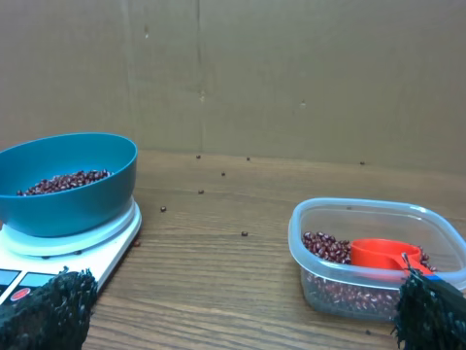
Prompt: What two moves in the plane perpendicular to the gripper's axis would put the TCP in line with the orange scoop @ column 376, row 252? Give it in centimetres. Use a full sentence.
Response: The sideways and vertical offset from the gripper's axis to the orange scoop @ column 376, row 252 is 12.2 centimetres to the right and 12.6 centimetres down.

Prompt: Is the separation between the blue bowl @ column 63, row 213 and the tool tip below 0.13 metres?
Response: No.

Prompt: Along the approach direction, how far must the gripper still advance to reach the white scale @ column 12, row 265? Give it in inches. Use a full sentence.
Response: For the fingertips to be even with the white scale @ column 12, row 265, the arm must advance 6.9 inches.

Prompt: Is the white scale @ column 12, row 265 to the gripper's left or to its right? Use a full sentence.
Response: To reach the white scale @ column 12, row 265, the hand has to go left.

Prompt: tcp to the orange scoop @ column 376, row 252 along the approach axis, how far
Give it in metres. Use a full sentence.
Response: In the gripper's forward direction, the gap from the tips to the orange scoop @ column 376, row 252 measures 0.176 metres.

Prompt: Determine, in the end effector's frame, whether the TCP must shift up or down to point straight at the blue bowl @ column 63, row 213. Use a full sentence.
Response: To aim directly at the blue bowl @ column 63, row 213, the end effector must shift, in its own frame, down.

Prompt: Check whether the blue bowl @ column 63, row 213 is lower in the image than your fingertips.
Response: No.

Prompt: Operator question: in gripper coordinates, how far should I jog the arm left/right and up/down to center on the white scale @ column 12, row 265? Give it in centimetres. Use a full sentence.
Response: The sideways and vertical offset from the gripper's axis to the white scale @ column 12, row 265 is 24.3 centimetres to the left and 14.6 centimetres down.

